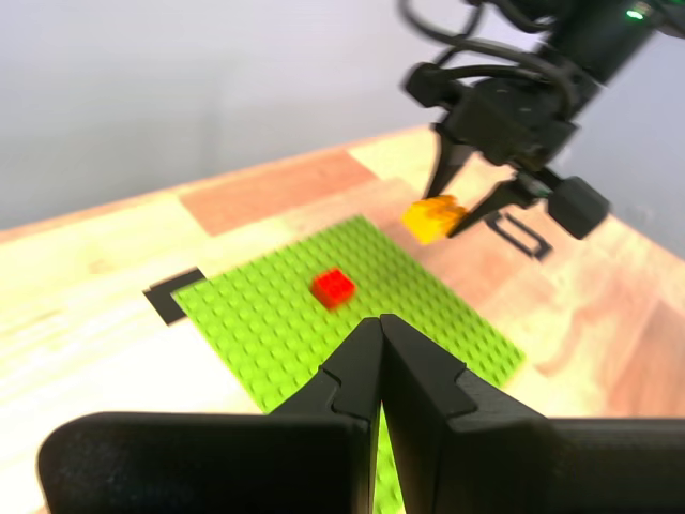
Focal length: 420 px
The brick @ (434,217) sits 0.346 m from the camera.
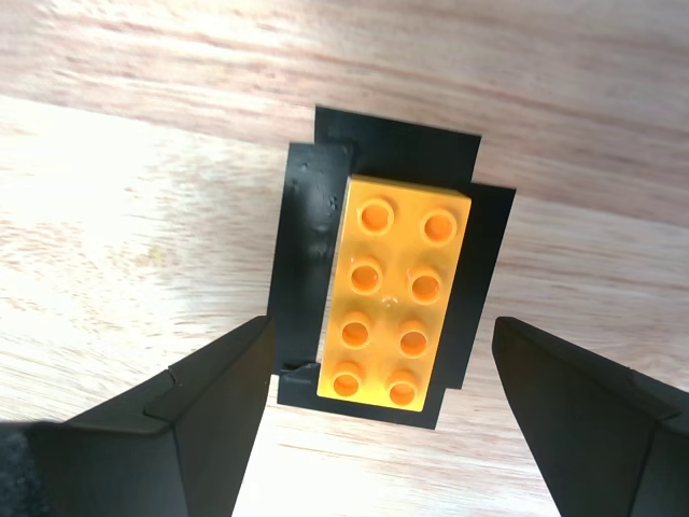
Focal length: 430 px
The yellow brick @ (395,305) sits 0.119 m from the camera.
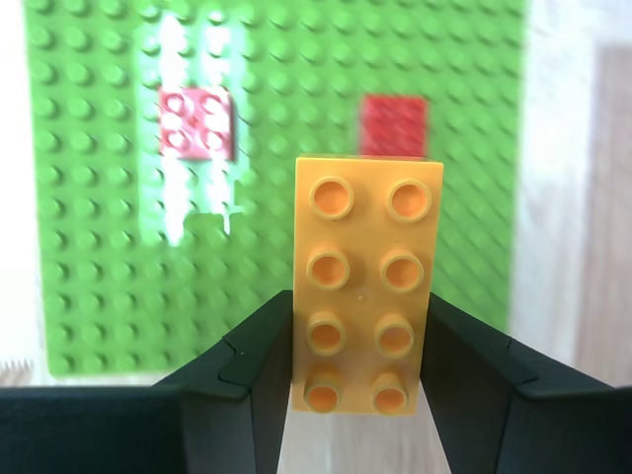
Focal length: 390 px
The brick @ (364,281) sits 0.091 m from the camera.
